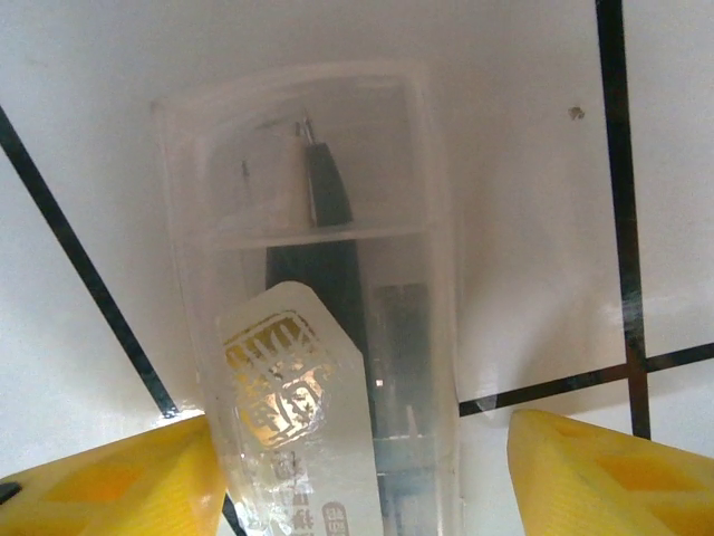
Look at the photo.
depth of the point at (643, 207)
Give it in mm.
Roughly 79 millimetres
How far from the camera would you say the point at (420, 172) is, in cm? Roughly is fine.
Roughly 8 centimetres
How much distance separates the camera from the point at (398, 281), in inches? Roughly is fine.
Roughly 3 inches
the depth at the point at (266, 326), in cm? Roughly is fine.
Roughly 7 centimetres
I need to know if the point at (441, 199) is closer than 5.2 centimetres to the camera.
No
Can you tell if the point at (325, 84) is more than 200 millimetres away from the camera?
No
